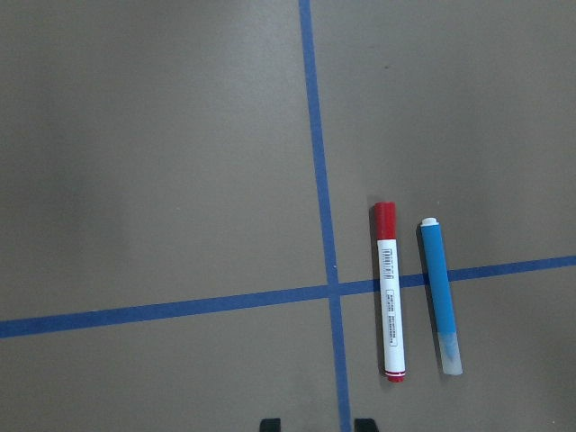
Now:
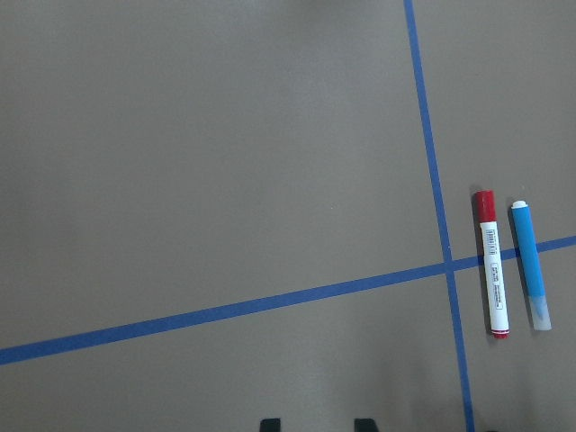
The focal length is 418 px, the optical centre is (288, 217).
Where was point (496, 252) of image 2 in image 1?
[393, 276]
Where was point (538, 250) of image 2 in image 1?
[450, 278]
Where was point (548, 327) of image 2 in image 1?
[459, 371]
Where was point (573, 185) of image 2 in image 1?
[501, 206]
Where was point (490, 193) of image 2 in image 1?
[391, 205]
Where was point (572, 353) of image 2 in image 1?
[492, 403]
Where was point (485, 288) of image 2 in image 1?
[380, 319]
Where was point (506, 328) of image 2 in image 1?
[401, 369]
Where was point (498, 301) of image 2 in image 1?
[392, 336]
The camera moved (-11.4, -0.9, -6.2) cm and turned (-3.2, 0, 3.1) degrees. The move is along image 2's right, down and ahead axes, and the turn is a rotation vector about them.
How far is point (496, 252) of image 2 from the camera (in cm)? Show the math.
Same point in image 1: (393, 276)
Lens distortion: small
With the camera's turn undone = (393, 276) rotated by (3.2, 0, -3.1) degrees = (395, 247)
Shift in x = 395 - 496 = -101 px
Pixels from centre = 395 - 288 = 107 px
Depth = (focal length * move right - pixels from centre * move ahead) / shift = (418 * (-11.4) - 107 * (-6.2)) / (-101) = (-4765.2 - (-663.4)) / (-101) = -4101.8 / (-101) = 40.6 cm
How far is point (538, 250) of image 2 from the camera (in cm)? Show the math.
Same point in image 1: (450, 278)
Lens distortion: small
With the camera's turn undone = (450, 278) rotated by (3.2, 0, -3.1) degrees = (451, 246)
Shift in x = 451 - 538 = -87 px
Pixels from centre = 451 - 288 = 163 px
Depth = (focal length * move right - pixels from centre * move ahead) / shift = (418 * (-11.4) - 163 * (-6.2)) / (-87) = (-4765.2 - (-1010.6)) / (-87) = -3754.6 / (-87) = 43.2 cm
